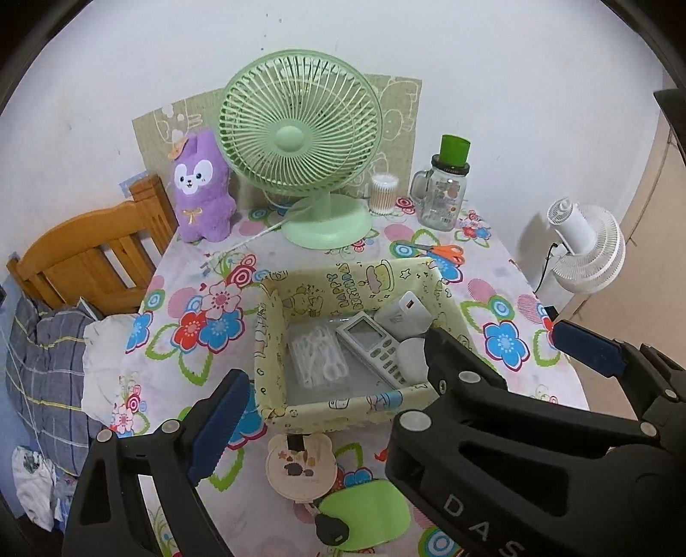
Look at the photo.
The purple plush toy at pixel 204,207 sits 16.5 inches from the camera.
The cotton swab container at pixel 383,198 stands 2.9 inches high.
